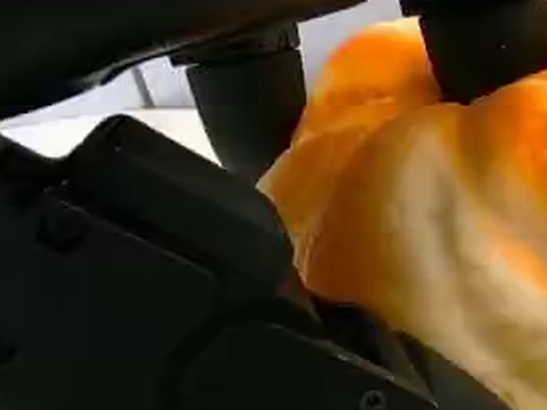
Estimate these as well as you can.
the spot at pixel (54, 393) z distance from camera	0.087 m
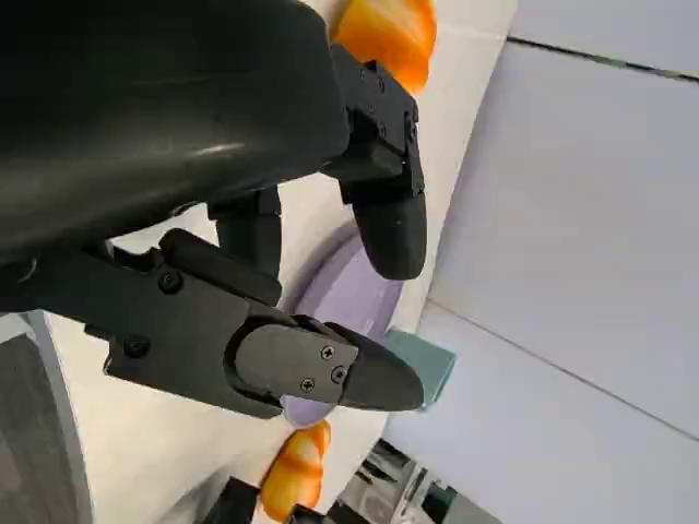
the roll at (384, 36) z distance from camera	0.232 m
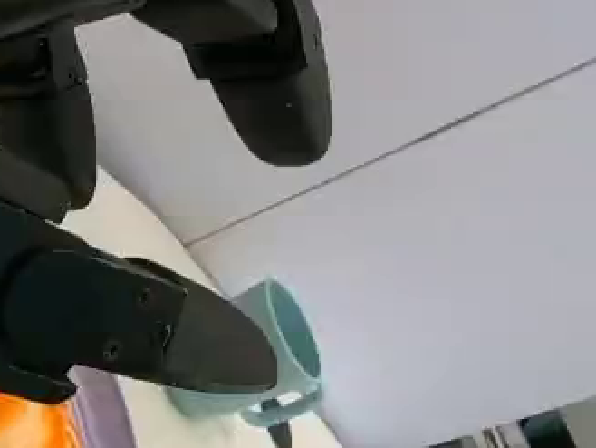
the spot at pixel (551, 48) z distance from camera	0.542 m
